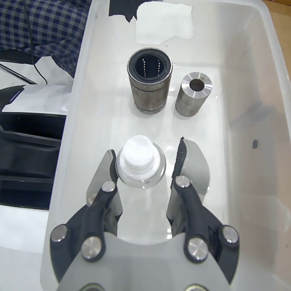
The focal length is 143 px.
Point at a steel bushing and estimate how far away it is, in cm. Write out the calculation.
Pixel: (194, 94)
Edge pixels: (178, 113), (204, 74)
Apparent span = √((204 − 178)² + (113 − 74)²) = 47 px
Actual span ≈ 6.1 cm
Distance from the camera = focal length × actual span / apparent span = 143 × 6.1 / 47 = 18.6 cm
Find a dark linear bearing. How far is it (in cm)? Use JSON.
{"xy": [149, 84], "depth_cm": 15.2}
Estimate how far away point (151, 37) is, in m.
0.195
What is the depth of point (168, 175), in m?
0.202
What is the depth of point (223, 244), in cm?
6.3
